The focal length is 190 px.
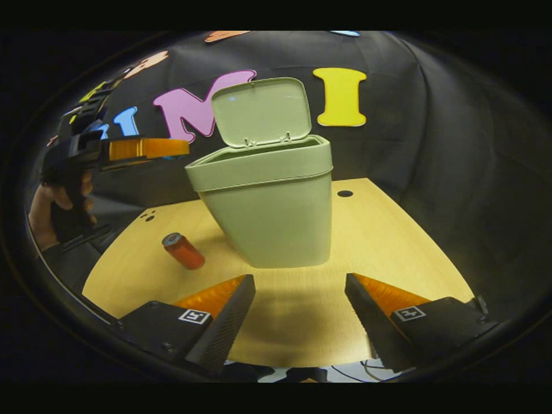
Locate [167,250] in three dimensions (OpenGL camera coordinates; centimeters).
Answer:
(-26.5, -11.5, -36.7)

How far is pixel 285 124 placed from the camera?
1.205ft

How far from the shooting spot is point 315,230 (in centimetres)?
29.3

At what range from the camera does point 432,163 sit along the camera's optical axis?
0.530 m

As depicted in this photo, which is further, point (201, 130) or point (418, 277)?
point (201, 130)

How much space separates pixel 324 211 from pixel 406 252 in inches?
9.72

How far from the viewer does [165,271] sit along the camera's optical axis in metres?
0.429

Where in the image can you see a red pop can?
[183,252]

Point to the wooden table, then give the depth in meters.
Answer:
(388, 241), 0.369 meters

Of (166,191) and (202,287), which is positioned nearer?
(202,287)

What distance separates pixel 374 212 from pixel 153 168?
2.929 ft

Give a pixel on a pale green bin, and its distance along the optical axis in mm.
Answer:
(268, 213), 272 mm

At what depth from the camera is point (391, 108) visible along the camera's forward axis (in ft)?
1.531

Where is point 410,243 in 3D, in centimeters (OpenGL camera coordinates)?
(32.1, -9.9, -33.9)

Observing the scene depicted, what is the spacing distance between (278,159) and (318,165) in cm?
5.2

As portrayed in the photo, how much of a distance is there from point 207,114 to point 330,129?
42.6 centimetres

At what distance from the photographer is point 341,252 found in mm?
383

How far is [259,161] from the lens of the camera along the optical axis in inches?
8.48

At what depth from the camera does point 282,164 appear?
8.52 inches
